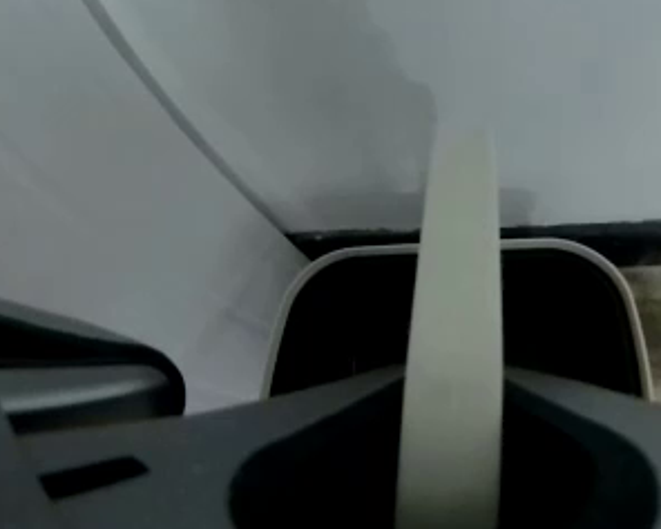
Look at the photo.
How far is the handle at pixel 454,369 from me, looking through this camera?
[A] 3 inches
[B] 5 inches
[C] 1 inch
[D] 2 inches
A
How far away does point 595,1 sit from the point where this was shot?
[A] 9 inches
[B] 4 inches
B
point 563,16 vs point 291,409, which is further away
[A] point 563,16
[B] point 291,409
A
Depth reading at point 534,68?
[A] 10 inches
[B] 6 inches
B
